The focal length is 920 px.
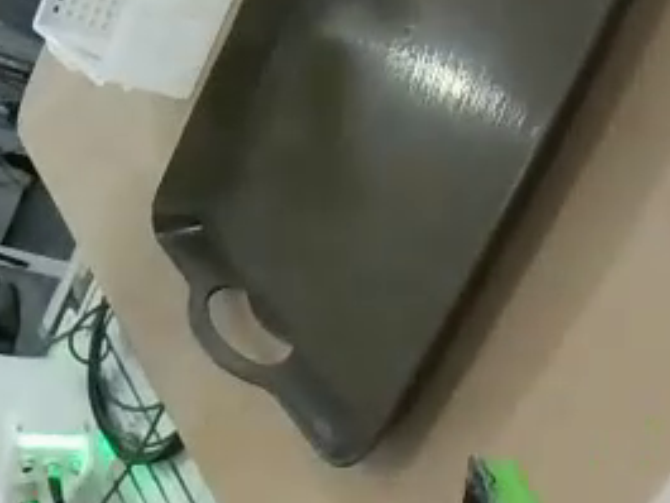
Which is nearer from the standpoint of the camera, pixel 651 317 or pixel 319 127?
pixel 651 317

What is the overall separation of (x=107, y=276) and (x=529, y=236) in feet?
1.35

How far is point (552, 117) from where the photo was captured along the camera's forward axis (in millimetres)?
370

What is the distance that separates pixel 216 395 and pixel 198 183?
146mm

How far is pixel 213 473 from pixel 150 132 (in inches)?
11.48

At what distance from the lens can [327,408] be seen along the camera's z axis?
1.519 feet

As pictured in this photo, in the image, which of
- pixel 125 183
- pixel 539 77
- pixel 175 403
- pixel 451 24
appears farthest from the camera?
pixel 125 183

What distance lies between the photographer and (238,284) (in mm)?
559

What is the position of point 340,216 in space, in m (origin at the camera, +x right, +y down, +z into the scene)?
(0.003, -0.019, 0.503)

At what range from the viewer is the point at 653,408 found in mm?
337

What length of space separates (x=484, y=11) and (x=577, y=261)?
14.2cm

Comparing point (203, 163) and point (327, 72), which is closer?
point (327, 72)

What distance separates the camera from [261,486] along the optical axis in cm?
50.7

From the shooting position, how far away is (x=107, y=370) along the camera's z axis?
3.183ft

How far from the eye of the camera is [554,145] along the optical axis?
0.39 meters

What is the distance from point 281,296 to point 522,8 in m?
0.21

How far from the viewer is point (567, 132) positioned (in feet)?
1.31

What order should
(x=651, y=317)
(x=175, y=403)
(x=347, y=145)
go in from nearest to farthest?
(x=651, y=317) < (x=347, y=145) < (x=175, y=403)

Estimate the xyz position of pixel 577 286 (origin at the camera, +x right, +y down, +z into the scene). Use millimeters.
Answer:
(103, 14, 378)

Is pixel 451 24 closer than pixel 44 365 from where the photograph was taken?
Yes

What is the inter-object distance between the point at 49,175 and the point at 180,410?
0.37 m

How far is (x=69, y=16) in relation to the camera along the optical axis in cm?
78.2

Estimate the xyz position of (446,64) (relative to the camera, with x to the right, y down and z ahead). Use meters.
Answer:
(0.058, -0.095, 0.462)
